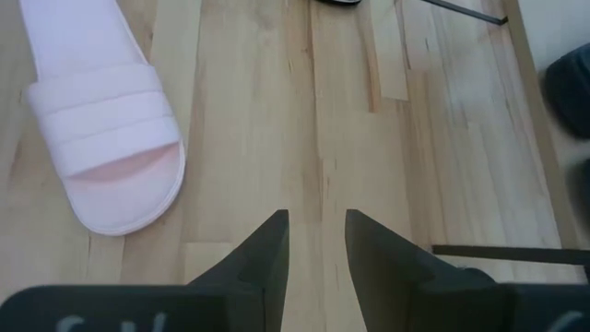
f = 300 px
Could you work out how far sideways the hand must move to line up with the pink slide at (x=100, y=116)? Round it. 16 cm to the left.
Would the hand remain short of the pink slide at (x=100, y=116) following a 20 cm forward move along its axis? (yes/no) No.
